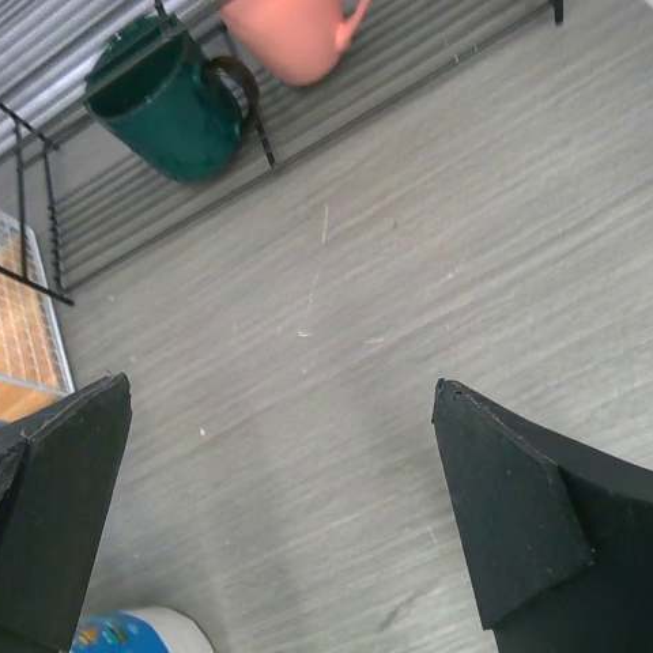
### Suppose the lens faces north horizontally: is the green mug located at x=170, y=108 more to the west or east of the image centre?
west

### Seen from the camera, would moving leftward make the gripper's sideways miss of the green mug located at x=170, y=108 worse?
no

